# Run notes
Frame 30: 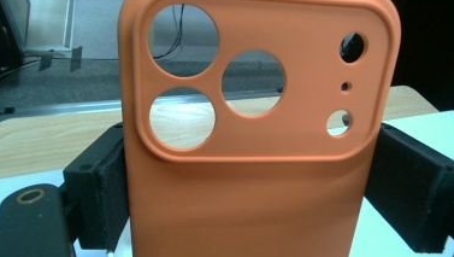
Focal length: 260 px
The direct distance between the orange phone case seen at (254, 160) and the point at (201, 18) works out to 166.4 cm.
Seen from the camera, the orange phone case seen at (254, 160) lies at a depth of 7.8 cm.
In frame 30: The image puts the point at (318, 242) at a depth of 9.1 cm.
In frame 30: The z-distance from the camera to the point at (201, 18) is 158.9 cm.
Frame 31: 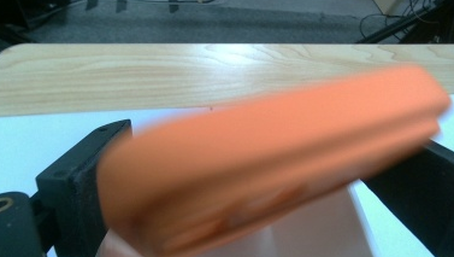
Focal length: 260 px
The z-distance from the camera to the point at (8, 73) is 23.8 cm.
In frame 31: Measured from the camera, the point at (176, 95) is 25.8 cm away.
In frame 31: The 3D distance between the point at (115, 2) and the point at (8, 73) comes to 126.4 cm.
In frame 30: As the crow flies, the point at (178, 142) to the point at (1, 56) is 124.3 cm.
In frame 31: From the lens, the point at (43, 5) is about 112.0 cm away.
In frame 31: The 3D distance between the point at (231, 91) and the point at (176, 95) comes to 5.8 cm.
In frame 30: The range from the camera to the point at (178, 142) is 36.3 cm.
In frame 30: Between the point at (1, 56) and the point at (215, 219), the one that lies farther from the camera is the point at (1, 56).
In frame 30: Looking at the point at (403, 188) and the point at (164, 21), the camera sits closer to the point at (403, 188).
